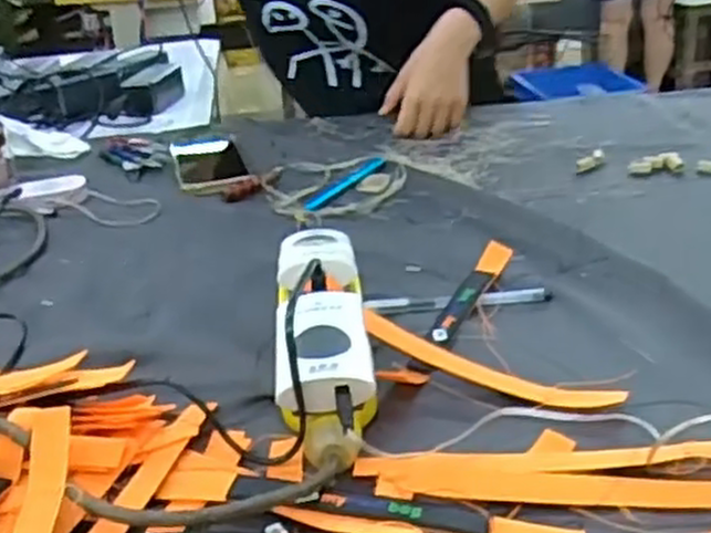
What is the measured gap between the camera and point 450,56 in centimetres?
96.7

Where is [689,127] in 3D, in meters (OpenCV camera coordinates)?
(0.368, -0.153, 0.943)

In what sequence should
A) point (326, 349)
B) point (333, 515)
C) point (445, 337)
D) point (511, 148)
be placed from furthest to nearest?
point (511, 148) → point (445, 337) → point (326, 349) → point (333, 515)

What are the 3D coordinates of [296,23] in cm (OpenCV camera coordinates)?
(-7.7, -31.8, 111.7)

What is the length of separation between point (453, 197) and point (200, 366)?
337 millimetres

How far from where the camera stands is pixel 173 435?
50.4 cm

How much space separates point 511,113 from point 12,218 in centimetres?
58.9

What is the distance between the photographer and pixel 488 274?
0.665 meters

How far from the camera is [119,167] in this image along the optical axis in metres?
0.972

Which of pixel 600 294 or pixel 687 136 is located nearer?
pixel 600 294

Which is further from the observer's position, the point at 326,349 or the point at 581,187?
the point at 581,187

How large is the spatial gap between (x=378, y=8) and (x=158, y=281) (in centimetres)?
52.2

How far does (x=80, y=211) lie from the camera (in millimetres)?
865

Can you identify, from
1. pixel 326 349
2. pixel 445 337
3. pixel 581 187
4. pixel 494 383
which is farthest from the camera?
pixel 581 187

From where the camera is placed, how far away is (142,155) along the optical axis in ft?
3.199

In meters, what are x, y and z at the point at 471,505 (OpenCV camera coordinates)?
(0.059, 0.123, 0.438)

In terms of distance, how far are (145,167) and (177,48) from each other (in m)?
0.541

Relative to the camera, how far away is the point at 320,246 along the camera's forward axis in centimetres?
62.6

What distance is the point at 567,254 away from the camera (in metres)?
0.696

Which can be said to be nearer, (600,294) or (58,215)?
(600,294)

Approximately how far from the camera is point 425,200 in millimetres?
817

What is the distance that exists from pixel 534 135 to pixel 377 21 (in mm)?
263

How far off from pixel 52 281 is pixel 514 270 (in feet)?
1.282
